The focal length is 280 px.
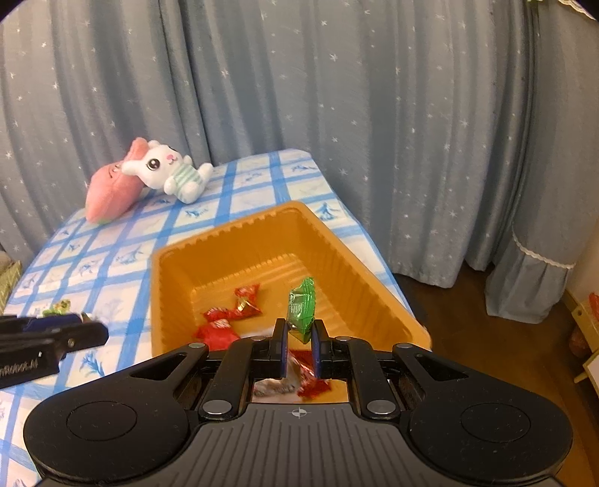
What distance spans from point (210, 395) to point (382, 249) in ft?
3.931

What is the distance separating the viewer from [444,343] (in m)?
1.035

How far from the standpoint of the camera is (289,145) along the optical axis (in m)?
0.818

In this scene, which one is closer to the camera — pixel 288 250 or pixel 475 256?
pixel 288 250

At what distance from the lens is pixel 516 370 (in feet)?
2.774

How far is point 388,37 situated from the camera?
2.099 ft

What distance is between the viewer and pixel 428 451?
1.59 inches

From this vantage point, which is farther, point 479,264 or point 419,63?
point 479,264

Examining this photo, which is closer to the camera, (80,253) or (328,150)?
(80,253)

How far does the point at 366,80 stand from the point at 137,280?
2.524 ft

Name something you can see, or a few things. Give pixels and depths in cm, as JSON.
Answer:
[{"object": "green-wrapped candy", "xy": [301, 307], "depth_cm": 13.3}, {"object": "orange plastic tray", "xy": [262, 232], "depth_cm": 37.7}]

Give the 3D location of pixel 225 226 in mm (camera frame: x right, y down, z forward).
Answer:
(-96, -44, 361)

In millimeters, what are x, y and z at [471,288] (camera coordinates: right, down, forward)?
(872, 144, 1216)

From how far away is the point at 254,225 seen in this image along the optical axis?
0.370m

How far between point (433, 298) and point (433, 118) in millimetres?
808

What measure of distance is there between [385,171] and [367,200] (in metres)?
0.139

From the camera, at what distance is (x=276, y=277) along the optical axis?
0.368 m

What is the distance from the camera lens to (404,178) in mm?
1002
